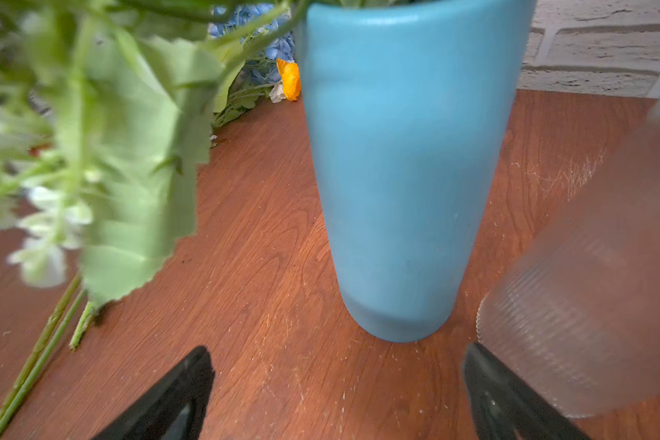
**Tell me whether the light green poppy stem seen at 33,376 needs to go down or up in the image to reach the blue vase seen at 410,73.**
Up.

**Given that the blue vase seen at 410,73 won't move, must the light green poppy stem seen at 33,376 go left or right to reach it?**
Right.

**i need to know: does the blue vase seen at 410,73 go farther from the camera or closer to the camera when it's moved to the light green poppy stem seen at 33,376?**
Farther.

